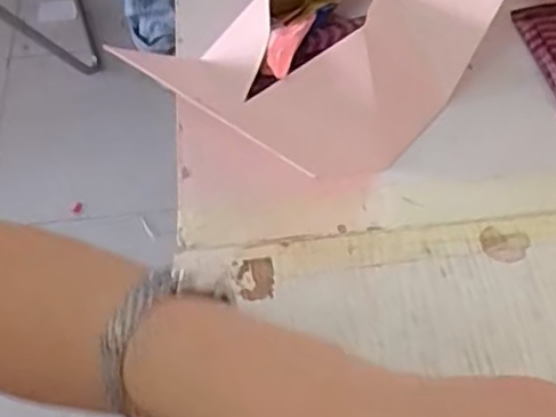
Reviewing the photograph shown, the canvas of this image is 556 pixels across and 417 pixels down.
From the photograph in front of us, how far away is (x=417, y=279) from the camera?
384mm

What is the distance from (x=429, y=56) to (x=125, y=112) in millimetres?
1086

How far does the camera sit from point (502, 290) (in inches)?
14.86

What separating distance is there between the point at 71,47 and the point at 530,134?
1334mm

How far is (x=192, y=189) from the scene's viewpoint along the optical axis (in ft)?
1.414

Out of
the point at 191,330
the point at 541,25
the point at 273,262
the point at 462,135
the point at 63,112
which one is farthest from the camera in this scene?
the point at 63,112

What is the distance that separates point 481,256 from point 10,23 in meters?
1.230

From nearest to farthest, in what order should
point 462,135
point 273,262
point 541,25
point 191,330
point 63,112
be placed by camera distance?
point 191,330 → point 273,262 → point 462,135 → point 541,25 → point 63,112

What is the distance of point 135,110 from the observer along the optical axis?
1.444 meters

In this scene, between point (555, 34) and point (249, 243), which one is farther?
point (555, 34)

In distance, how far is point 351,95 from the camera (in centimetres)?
42.5

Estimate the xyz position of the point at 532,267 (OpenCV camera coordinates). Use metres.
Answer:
(0.139, 0.032, 0.384)

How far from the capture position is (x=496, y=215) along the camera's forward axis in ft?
1.328

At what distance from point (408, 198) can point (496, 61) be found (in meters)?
0.129

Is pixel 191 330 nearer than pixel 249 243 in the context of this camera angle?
Yes

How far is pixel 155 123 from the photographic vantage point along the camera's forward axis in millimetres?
1456

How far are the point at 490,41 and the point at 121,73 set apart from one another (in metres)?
1.125

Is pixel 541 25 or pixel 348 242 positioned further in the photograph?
pixel 541 25

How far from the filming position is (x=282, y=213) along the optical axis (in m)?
0.407

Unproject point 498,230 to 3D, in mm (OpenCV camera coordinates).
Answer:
(125, 12, 399)

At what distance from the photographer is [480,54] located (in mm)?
474

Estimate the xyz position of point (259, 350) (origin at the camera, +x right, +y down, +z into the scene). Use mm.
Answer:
(-6, 45, 227)

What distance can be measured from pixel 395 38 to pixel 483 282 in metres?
0.157
